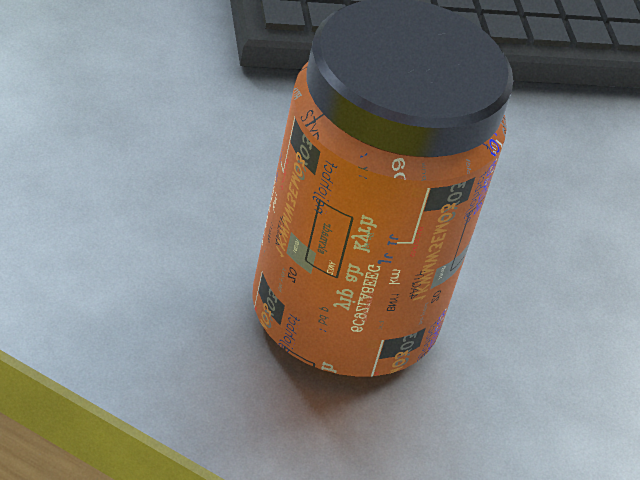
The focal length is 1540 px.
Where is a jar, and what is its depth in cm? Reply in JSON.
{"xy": [380, 184], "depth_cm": 44.9}
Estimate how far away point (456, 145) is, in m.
0.445
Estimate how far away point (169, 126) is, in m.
0.590
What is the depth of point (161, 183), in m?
0.566
